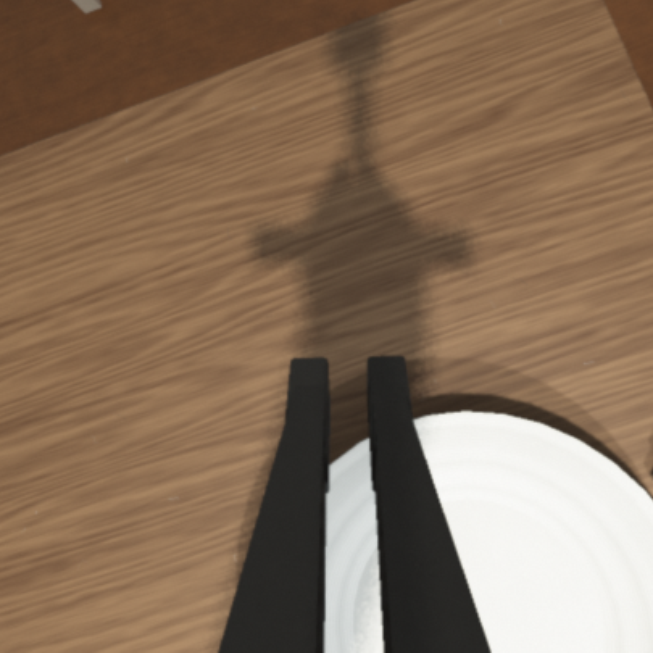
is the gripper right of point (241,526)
yes

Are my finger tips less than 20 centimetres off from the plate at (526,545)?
no

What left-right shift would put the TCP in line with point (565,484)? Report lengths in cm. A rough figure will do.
13 centimetres right

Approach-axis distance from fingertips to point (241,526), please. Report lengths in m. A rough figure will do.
roughly 0.10 metres

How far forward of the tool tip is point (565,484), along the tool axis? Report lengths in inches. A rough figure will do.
roughly 4 inches

